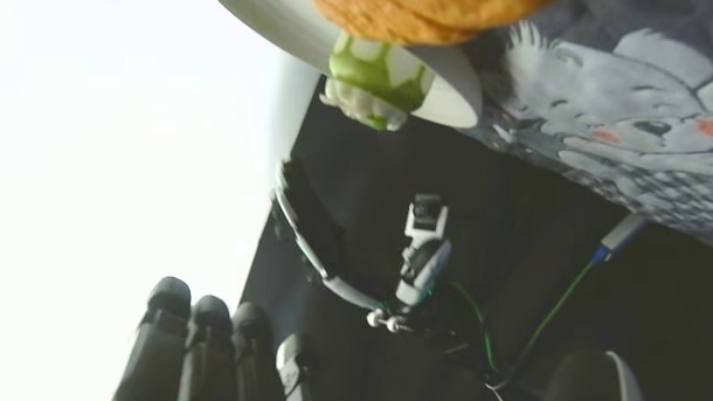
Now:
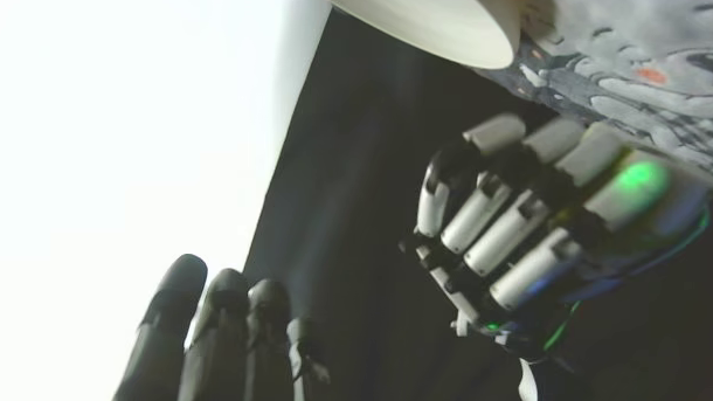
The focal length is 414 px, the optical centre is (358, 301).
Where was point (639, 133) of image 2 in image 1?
[605, 182]
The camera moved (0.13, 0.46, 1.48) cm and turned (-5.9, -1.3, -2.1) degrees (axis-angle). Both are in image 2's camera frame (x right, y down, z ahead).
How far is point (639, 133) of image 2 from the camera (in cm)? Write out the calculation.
Same point in image 1: (605, 182)
Lens distortion: too large to triangulate
Estimated depth ≈ 33.7 cm
